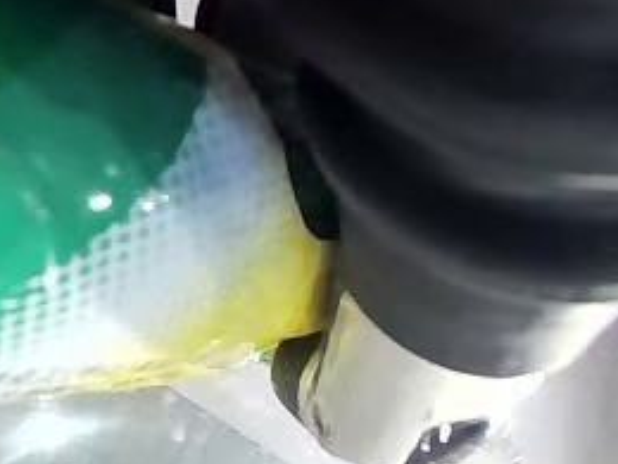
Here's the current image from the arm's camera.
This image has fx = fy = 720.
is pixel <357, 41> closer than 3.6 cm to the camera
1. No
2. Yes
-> 1
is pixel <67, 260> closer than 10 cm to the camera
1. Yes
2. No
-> 1
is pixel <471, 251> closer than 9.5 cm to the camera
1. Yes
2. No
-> 1
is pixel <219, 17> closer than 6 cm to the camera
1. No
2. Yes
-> 1
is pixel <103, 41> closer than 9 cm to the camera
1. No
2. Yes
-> 2
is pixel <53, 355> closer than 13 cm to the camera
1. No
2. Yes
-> 2
